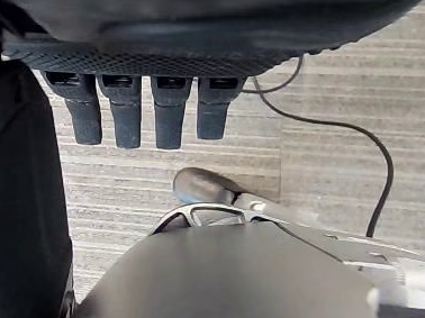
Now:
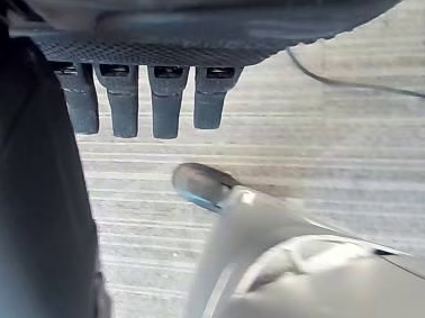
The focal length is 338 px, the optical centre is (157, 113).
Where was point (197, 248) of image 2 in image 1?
hidden
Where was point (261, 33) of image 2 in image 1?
on the gripper
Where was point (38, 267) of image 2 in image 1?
on the gripper
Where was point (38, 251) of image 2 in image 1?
on the gripper
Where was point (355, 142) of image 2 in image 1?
hidden
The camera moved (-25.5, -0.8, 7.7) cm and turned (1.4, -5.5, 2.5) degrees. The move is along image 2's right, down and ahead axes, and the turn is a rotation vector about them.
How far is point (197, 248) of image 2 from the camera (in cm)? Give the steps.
Same point in image 1: hidden, so can't triangulate
Depth: about 65.1 cm
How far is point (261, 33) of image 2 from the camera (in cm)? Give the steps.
Same point in image 1: it moves with the camera, so can't triangulate
Depth: about 7.0 cm
